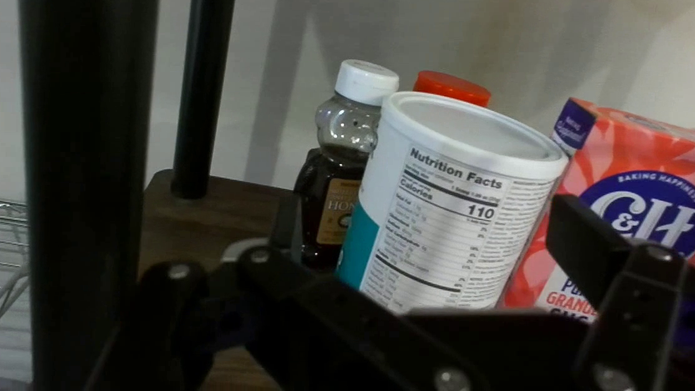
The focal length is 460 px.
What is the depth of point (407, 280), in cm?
24.0
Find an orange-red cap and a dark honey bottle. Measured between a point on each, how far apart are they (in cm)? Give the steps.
Orange-red cap: at (451, 86), depth ≈ 31.2 cm
Dark honey bottle: at (336, 191), depth ≈ 30.4 cm
Offset across the image ≈ 10.6 cm
Depth offset = 31.2 − 30.4 = 0.8 cm
Distance = √(offset across the image² + depth offset²) = √(10.6² + 0.8²) = 10.6 cm
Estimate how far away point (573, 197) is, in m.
0.152
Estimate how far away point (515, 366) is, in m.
0.083
